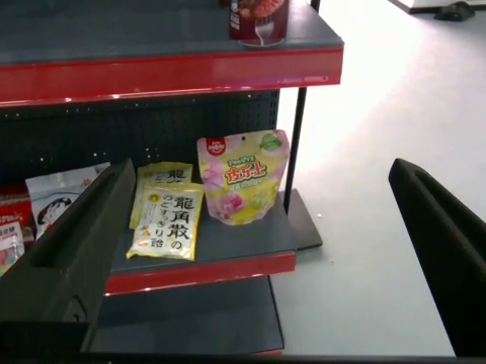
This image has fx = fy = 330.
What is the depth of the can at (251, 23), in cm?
34.7
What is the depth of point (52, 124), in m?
0.75
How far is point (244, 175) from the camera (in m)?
0.65
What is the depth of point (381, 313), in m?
1.11
